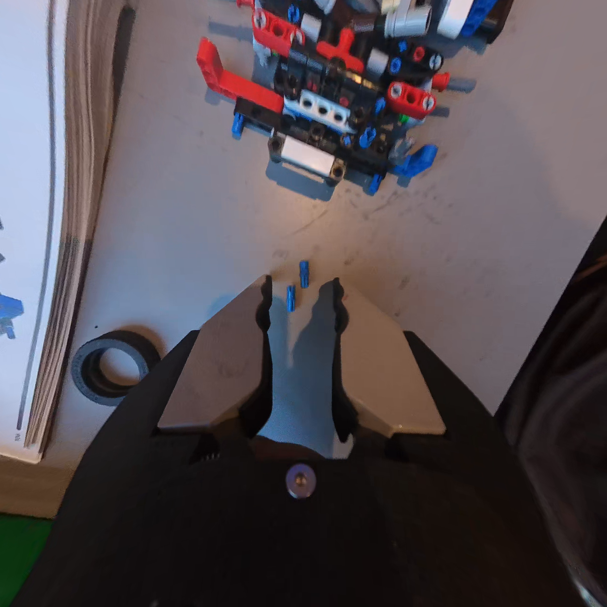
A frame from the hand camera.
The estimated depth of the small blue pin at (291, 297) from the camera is 6.0 inches.
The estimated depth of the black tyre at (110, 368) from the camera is 6.2 inches.
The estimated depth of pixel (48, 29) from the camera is 3.7 inches.
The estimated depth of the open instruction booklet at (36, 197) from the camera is 4.6 inches.
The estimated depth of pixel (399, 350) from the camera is 3.4 inches.
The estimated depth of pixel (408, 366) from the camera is 3.1 inches.
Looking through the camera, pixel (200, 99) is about 5.2 inches away.
